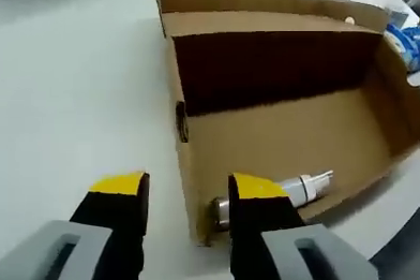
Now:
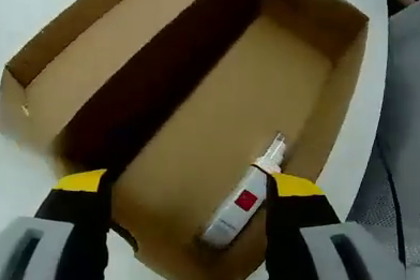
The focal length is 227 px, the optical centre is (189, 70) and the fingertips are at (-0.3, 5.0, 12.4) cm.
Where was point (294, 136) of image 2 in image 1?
[339, 181]
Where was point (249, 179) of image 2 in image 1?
[291, 185]
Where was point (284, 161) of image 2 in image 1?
[322, 193]
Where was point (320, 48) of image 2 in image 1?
[386, 135]
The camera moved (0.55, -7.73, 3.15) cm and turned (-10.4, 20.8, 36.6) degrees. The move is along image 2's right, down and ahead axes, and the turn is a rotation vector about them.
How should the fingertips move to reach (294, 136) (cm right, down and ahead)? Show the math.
In image 1: (339, 181)
Lens distortion: too large to triangulate
Estimated depth ≈ 21.5 cm
Right of the camera ≈ 11.1 cm
Down from the camera ≈ 7.0 cm
Offset = (right, down, depth) - fingertips = (11.1, 7.0, 21.5) - (-0.3, 5.0, 12.4) = (11.4, 2.0, 9.1) cm
Between the fingers? no
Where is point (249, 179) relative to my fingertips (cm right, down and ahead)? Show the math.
In image 1: (291, 185)
Lens distortion: too large to triangulate
Estimated depth ≈ 17.1 cm
Right of the camera ≈ 5.0 cm
Down from the camera ≈ 9.2 cm
Offset = (right, down, depth) - fingertips = (5.0, 9.2, 17.1) - (-0.3, 5.0, 12.4) = (5.3, 4.2, 4.7) cm
Between the fingers? no
